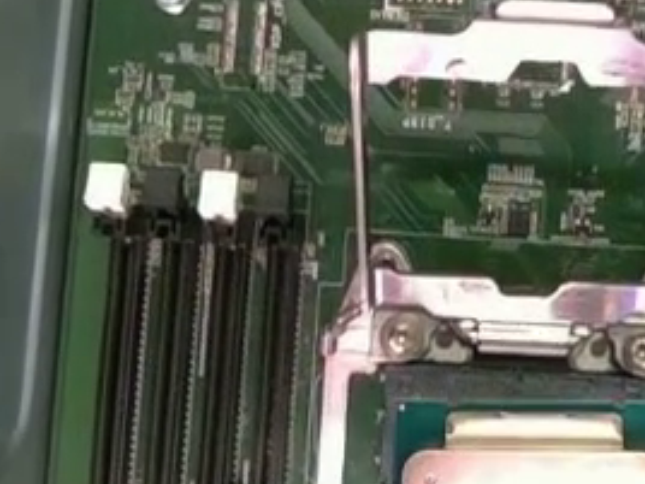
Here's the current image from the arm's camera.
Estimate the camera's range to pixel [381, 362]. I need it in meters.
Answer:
0.186 meters
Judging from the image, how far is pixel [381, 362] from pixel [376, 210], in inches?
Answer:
1.1 inches
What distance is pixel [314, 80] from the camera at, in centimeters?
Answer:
19.2 centimeters
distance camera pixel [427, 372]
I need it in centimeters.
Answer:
17.3 centimeters
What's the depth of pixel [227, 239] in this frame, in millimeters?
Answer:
186 millimeters
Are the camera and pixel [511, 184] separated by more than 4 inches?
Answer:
yes
